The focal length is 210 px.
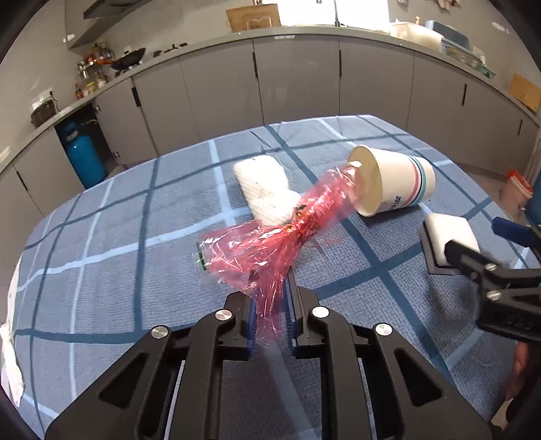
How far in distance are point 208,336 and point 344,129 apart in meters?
0.377

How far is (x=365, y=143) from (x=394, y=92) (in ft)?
3.026

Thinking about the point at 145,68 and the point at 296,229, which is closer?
the point at 296,229

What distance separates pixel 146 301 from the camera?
0.496ft

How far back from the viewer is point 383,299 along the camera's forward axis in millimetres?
134

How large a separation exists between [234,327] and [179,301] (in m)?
0.099

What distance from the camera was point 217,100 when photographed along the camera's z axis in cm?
101.5

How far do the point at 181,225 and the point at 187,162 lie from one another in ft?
0.459

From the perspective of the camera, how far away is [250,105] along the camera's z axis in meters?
1.022

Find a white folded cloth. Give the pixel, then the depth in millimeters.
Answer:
(267,190), 196 millimeters

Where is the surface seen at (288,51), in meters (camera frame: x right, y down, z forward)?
(0.100, -0.837, 0.773)

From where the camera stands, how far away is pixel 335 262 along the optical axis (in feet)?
0.533

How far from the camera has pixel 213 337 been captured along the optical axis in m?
0.063

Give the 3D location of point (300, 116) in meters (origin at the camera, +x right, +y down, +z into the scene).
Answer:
(0.180, -0.581, 1.034)

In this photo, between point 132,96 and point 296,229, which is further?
point 132,96

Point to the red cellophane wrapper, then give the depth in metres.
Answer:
(271,244), 0.119 metres

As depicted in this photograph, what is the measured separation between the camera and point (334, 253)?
0.169m

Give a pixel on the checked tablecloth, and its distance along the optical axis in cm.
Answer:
[112,244], 20.3 cm

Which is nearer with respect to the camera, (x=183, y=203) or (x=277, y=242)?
(x=277, y=242)

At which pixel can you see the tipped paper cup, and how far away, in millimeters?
(392, 183), 154 millimeters

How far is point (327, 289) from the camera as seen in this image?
0.482 feet
